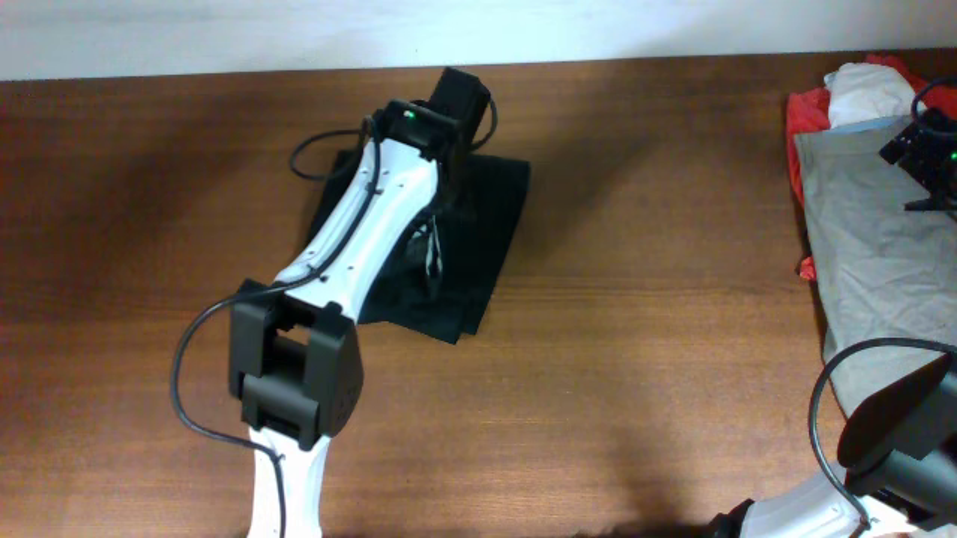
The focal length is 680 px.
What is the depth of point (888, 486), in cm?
49.1
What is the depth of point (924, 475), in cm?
47.4
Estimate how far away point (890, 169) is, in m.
0.725
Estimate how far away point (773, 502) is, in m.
0.660
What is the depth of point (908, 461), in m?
0.475
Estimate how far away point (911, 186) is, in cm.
72.1
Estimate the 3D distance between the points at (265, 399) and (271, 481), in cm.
10.0
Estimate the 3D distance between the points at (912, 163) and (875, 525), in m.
0.389
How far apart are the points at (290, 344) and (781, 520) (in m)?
0.467
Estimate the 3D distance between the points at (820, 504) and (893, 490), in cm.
8.2
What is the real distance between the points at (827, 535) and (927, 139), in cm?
42.0
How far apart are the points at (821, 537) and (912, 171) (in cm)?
39.4
